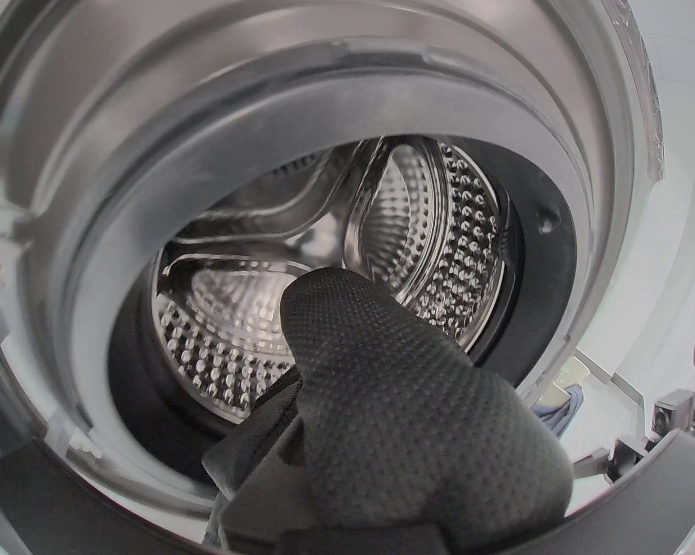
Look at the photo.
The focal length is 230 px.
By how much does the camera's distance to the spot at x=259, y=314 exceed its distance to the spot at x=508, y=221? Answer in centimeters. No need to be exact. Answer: about 23 cm
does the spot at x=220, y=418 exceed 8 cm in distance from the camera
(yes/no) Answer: yes
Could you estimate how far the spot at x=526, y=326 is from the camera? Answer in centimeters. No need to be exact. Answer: about 18 cm
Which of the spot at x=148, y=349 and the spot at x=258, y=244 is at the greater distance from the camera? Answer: the spot at x=258, y=244
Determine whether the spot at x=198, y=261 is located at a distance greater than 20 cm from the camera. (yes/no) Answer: yes
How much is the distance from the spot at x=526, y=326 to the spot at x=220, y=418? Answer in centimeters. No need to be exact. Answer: about 28 cm
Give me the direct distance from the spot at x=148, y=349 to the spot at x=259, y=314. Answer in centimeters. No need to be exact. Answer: about 28 cm
